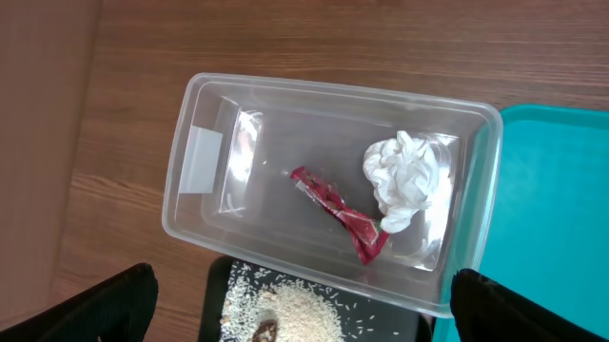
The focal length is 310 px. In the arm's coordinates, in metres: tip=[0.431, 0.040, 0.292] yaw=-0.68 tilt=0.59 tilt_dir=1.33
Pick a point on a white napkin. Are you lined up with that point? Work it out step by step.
White napkin: pixel (401, 162)
Going straight down, the gripper lands at: (369, 218)
Offset right in the picture ≈ 0.035 m
Offset up in the picture ≈ 0.060 m
Picture right, in the arm's axes = (cos(yaw), sin(yaw)) = (cos(-0.68), sin(-0.68)) = (0.778, -0.629)
Picture up, in the arm's axes = (-sin(yaw), cos(yaw)) = (0.629, 0.778)
Move = offset right × picture right + offset up × picture up = 0.035 × (0.778, -0.629) + 0.060 × (0.629, 0.778) = (0.065, 0.025) m
New position = tip + move = (0.431, 0.040) + (0.065, 0.025) = (0.496, 0.065) m
Distance to move = √(0.065² + 0.025²) = 0.070 m
Lined up (within 0.02 m)? 0.070 ≥ 0.02, so no
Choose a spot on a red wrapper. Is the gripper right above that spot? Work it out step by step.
Red wrapper: pixel (368, 237)
Going straight down, the gripper lands at: (369, 218)
Offset right in the picture ≈ -0.001 m
Offset up in the picture ≈ -0.023 m
Picture right, in the arm's axes = (cos(yaw), sin(yaw)) = (cos(-0.68), sin(-0.68)) = (0.778, -0.629)
Picture up, in the arm's axes = (-sin(yaw), cos(yaw)) = (0.629, 0.778)
Move = offset right × picture right + offset up × picture up = -0.001 × (0.778, -0.629) + (-0.023) × (0.629, 0.778) = (-0.015, -0.017) m
New position = tip + move = (0.431, 0.040) + (-0.015, -0.017) = (0.416, 0.023) m
Distance to move = √((-0.015)² + (-0.017)²) = 0.023 m
Lined up (within 0.02 m)? 0.023 ≥ 0.02, so no
